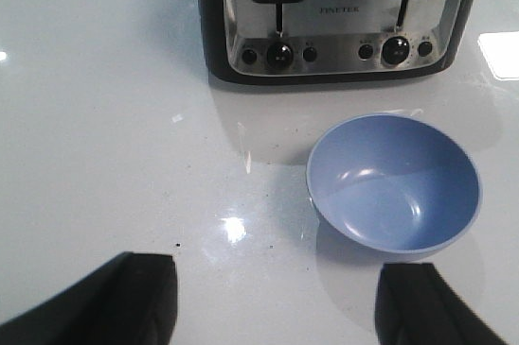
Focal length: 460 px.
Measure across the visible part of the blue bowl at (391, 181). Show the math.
Real span ≈ 13.2 cm
Edge pixels: (310, 156), (477, 212)
Span in pixels = √((477 − 310)² + (212 − 156)²) = 176 px
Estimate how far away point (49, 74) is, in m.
0.513
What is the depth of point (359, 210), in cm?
40.3
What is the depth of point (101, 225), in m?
0.400
